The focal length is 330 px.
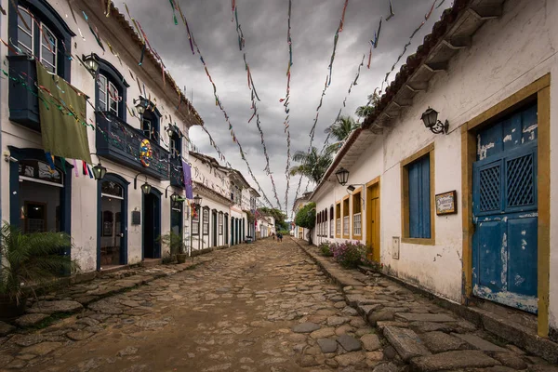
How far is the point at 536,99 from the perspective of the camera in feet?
10.1

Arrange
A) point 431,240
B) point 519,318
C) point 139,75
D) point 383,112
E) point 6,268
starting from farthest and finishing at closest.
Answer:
point 139,75 → point 383,112 → point 431,240 → point 6,268 → point 519,318

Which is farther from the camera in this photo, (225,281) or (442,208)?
(225,281)

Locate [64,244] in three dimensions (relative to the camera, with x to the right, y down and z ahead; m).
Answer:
(-3.22, 0.87, 4.91)

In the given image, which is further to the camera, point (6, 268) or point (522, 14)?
point (6, 268)

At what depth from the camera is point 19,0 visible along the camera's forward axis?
559 centimetres

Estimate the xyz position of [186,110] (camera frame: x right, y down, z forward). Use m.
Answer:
(-3.67, -3.01, 12.95)

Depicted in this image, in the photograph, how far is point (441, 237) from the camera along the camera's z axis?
15.4 feet

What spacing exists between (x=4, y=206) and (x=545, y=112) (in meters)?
7.04

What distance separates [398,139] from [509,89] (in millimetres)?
3247

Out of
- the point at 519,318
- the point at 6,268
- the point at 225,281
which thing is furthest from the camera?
the point at 225,281

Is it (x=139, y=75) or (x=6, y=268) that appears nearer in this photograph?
(x=6, y=268)

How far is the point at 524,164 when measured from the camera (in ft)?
10.7

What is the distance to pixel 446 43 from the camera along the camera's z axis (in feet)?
13.3

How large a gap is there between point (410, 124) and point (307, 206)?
20184 millimetres

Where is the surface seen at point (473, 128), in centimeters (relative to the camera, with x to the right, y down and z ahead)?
(240, -71, 402)

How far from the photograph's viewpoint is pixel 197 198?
1489cm

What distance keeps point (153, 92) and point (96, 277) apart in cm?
610

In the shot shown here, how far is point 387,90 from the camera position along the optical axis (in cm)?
588

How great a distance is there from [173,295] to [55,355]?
2967 mm

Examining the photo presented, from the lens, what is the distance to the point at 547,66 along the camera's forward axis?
9.34 ft

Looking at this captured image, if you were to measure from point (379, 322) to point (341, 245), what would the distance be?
5706mm

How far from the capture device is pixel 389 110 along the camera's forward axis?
21.0 ft
